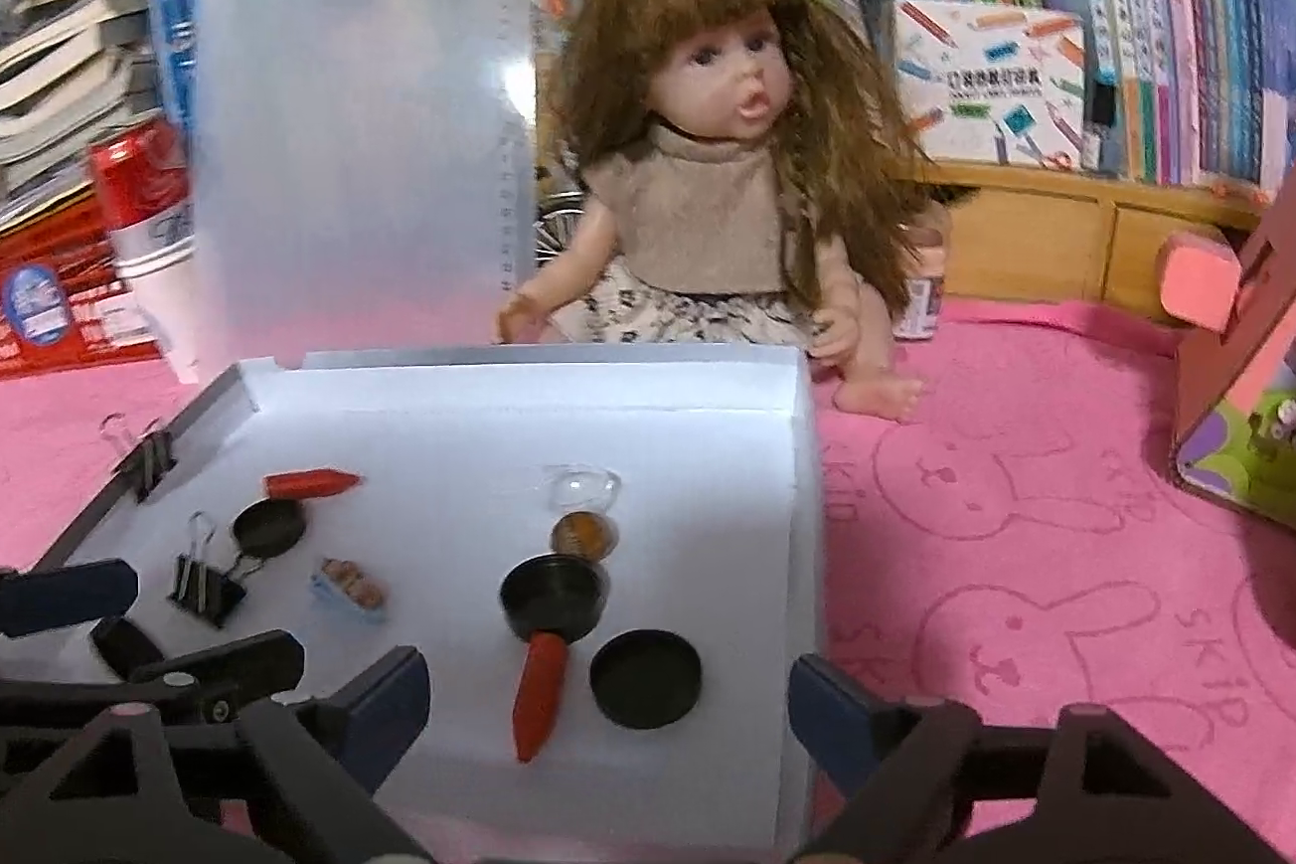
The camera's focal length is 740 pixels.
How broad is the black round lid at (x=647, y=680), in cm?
Approx. 3.4 cm
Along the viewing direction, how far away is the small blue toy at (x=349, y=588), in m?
Approx. 0.251 m
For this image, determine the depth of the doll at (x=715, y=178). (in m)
Approx. 0.327 m
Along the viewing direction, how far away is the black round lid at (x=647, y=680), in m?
Approx. 0.215 m
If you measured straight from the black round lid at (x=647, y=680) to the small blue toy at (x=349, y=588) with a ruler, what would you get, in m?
Approx. 0.112 m
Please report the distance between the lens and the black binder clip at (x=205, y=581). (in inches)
Approx. 9.9 in
